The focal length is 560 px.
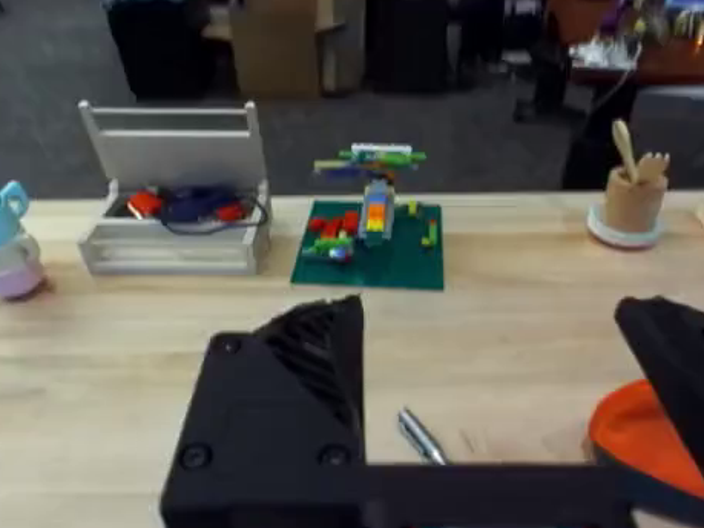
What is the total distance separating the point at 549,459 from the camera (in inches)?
17.19

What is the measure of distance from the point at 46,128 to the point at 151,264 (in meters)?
2.880

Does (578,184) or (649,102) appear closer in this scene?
(578,184)

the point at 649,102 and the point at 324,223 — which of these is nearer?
the point at 324,223

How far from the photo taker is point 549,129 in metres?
2.845

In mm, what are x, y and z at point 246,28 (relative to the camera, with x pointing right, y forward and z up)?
(-564, 3011, 1258)

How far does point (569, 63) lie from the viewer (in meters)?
1.398

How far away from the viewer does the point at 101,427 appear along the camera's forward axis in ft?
1.500

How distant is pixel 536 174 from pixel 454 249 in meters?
2.036

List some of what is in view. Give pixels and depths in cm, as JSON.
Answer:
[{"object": "pen", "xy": [419, 436], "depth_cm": 43.0}, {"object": "bag", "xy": [640, 438], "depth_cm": 37.5}]

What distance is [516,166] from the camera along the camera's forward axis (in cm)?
255.2

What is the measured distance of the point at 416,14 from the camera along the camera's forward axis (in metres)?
2.993

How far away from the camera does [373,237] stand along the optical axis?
550mm

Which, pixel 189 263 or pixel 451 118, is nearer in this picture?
pixel 189 263

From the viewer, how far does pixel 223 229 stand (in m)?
0.593

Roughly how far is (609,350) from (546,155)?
230.5 cm

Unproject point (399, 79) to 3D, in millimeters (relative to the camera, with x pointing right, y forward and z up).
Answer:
(275, 3219, 1064)

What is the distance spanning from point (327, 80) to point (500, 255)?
282.2 cm
